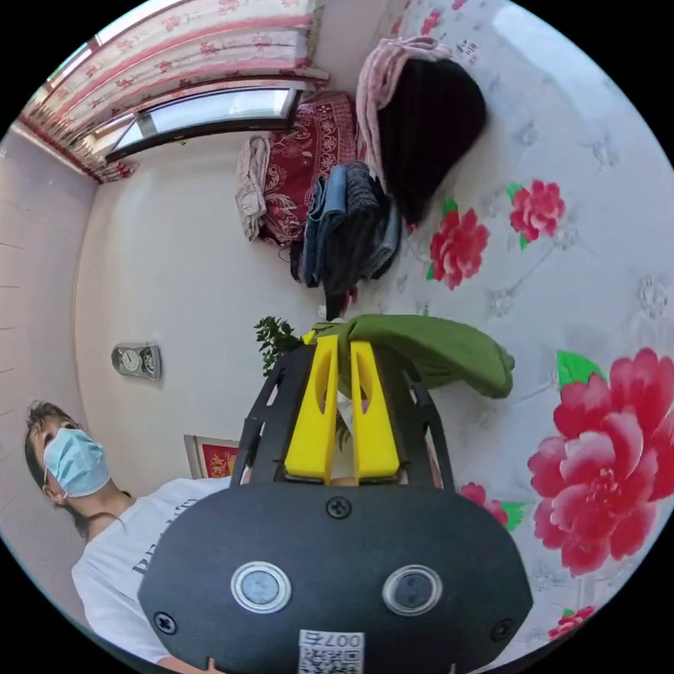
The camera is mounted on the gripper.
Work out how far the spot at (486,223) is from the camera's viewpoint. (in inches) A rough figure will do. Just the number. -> 9
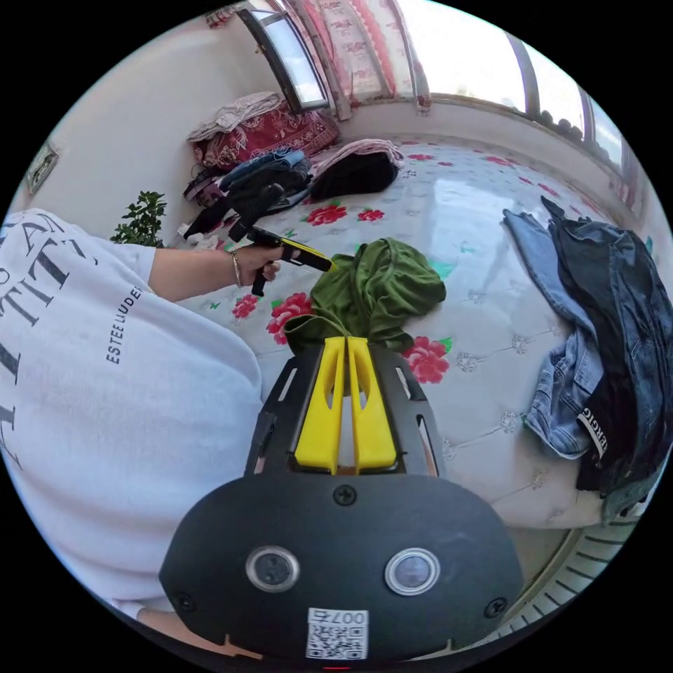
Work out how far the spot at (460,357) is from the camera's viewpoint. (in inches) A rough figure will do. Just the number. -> 10
